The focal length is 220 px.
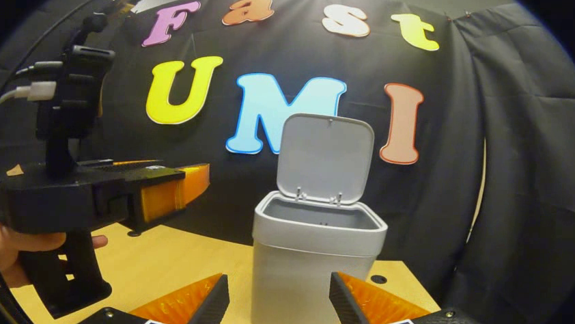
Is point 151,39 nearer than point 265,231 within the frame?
No

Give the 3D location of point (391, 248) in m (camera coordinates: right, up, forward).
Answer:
(0.394, -0.353, 0.677)

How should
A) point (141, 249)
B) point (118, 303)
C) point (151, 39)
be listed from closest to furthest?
1. point (118, 303)
2. point (141, 249)
3. point (151, 39)

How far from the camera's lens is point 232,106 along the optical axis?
66.7cm

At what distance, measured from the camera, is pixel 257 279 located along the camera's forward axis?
0.971 ft

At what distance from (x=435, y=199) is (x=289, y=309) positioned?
26.10 inches

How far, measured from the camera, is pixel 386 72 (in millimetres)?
642

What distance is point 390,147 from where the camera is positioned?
0.646 m

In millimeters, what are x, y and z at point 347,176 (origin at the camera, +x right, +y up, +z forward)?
(132, -34, 456)

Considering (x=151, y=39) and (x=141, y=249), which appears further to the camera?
(x=151, y=39)

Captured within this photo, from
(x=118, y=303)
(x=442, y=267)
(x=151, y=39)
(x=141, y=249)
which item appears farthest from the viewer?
(x=151, y=39)

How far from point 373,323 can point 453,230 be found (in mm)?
830

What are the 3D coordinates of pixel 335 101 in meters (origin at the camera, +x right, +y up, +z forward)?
(0.148, 0.214, 0.634)

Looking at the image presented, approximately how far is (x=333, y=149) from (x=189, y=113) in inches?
20.03

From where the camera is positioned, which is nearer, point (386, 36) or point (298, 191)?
point (298, 191)

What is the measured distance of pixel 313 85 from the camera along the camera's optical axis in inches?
25.31

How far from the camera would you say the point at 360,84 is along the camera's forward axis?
644 millimetres

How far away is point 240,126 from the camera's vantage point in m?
0.653

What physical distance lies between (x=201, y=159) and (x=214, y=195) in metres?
0.145

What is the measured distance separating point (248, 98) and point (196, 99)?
0.190m

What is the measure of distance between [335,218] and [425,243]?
1.625ft

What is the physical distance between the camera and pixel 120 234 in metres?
0.522

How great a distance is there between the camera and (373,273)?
562 millimetres
